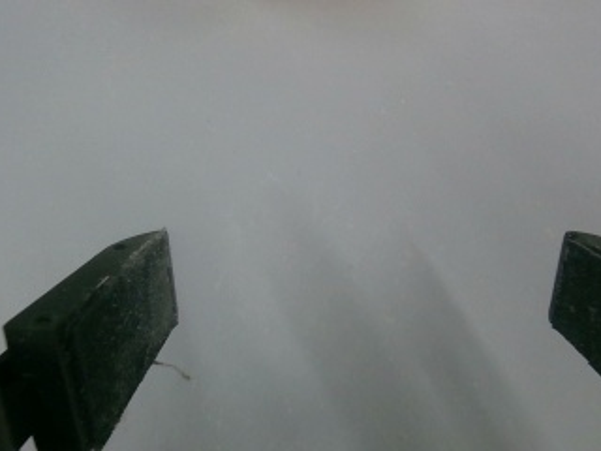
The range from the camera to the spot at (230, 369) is 133 mm.
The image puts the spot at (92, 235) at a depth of 153 mm.
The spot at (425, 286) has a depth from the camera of 135 mm.
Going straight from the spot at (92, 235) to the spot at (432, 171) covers 127 mm.
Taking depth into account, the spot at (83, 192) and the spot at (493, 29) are 179 mm apart.
